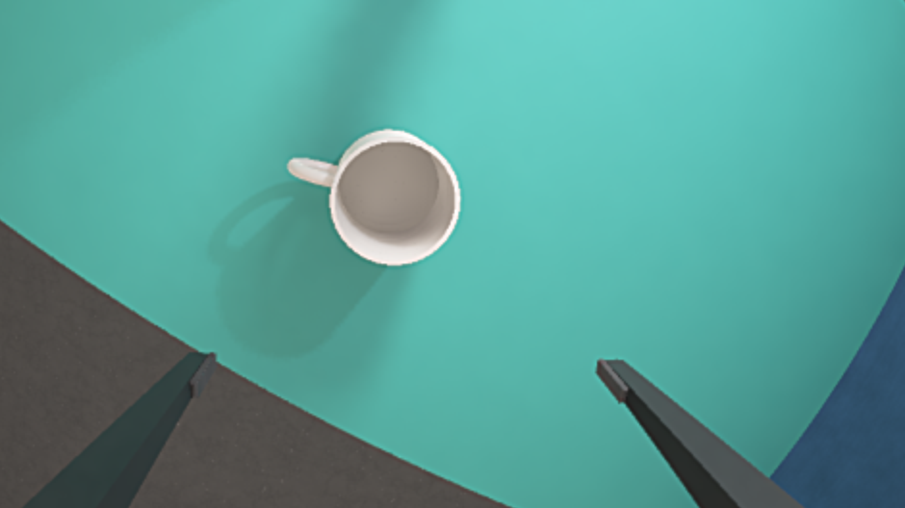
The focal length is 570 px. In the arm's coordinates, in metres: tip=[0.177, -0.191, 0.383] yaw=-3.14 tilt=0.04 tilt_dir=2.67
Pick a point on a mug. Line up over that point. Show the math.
Mug: pixel (387, 197)
Spot straight below the gripper: (374, 183)
Offset right in the image ≈ 0.011 m
Offset up in the image ≈ -0.011 m
Image right, in the arm's axes = (cos(yaw), sin(yaw)) = (cos(-3.14), sin(-3.14)) = (-1.000, -0.002)
Image up, in the arm's axes = (-sin(yaw), cos(yaw)) = (0.002, -1.000)
Move = offset right · image right + offset up · image up = 0.011 · (-1.000, -0.002) + (-0.011) · (0.002, -1.000) = (-0.011, 0.011) m
New position = tip + move = (0.177, -0.191) + (-0.011, 0.011) = (0.166, -0.180) m
Length of the move = √((-0.011)² + 0.011²) = 0.016 m
Lined up to begin with (within 0.02 m)? 0.016 < 0.02, so yes
